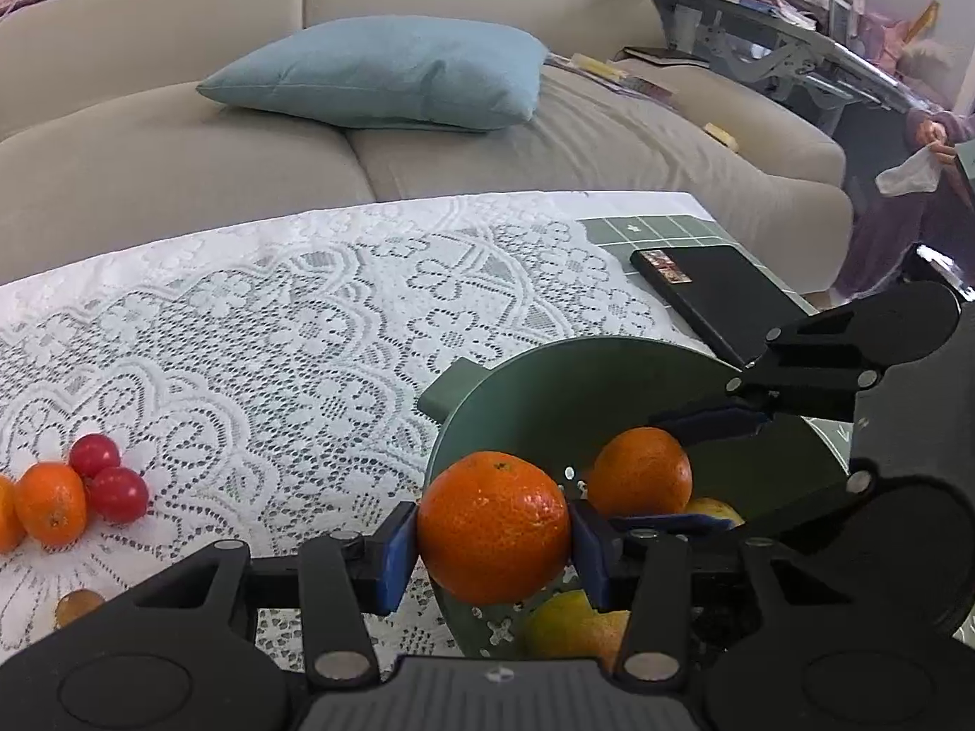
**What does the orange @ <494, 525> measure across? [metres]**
Looks like 0.039m.

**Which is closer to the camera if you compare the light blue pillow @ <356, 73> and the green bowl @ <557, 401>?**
The green bowl is closer to the camera.

